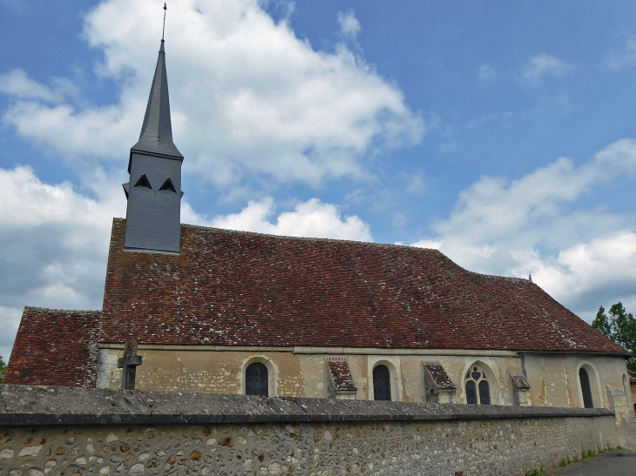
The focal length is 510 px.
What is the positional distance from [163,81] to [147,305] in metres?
10.7

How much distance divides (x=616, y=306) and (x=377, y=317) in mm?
24784

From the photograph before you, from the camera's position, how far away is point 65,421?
12.2 ft

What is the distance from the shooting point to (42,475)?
3.67 meters

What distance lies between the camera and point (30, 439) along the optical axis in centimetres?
362

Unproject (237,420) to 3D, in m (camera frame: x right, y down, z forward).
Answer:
(-0.75, 1.70, 4.71)

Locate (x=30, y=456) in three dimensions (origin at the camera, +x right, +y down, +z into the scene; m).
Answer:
(-2.06, 1.56, 3.62)

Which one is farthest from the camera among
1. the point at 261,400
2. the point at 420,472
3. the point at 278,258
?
the point at 278,258

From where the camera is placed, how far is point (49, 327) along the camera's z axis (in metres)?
14.5

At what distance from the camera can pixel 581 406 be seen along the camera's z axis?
17109mm

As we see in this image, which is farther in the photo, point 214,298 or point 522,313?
point 522,313

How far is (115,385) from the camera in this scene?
12594 mm

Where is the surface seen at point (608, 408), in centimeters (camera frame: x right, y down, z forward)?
(982, 577, 1711)

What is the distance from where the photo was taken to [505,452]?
28.5 feet

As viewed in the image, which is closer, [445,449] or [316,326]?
[445,449]

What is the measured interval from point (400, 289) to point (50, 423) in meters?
15.0

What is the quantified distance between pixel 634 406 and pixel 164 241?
21.0 metres

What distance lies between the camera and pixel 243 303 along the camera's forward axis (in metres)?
15.2

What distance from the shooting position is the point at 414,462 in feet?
21.7

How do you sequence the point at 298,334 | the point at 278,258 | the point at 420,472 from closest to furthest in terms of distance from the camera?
the point at 420,472 → the point at 298,334 → the point at 278,258

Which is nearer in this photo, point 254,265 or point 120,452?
point 120,452

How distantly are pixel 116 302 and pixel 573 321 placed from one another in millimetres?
16230

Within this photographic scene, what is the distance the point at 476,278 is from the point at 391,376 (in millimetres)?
6955
